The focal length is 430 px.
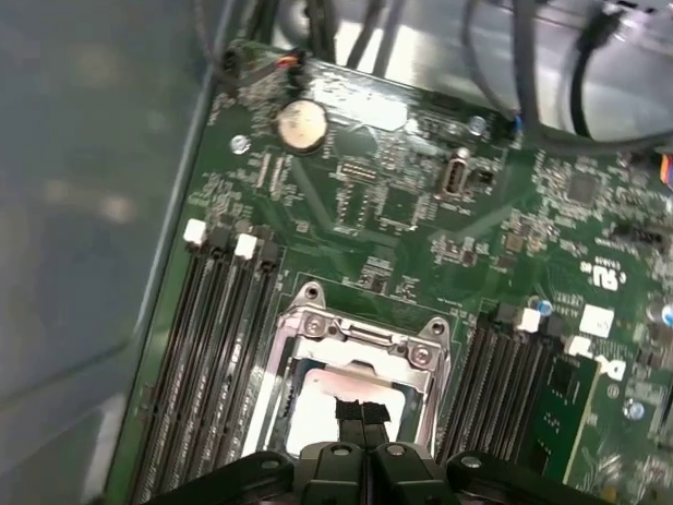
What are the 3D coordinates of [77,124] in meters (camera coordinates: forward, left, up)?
(0.107, 0.064, 0.032)

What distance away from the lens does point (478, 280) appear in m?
0.188

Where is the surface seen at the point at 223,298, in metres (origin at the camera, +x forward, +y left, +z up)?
(0.184, 0.048, -0.020)

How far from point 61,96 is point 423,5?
6.49 inches

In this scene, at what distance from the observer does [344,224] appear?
7.36 inches

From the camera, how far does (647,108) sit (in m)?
0.203

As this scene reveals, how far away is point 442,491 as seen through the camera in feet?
0.289

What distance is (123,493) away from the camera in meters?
0.186

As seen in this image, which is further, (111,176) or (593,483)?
(593,483)

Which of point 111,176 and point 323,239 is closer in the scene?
point 111,176

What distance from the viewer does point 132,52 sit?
0.398 feet

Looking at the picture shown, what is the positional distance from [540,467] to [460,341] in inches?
2.23

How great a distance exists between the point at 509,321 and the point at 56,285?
15.6 cm

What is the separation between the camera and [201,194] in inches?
7.32

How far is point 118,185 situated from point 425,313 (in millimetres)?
129

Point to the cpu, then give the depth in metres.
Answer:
(312, 409), 0.179 metres

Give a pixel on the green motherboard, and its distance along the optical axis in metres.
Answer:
(424, 229), 0.187 metres

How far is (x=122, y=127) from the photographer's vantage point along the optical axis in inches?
5.00

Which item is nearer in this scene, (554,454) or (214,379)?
(554,454)
